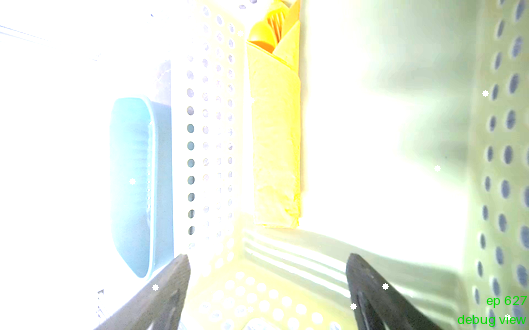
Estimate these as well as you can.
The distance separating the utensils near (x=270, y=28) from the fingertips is 18 cm.
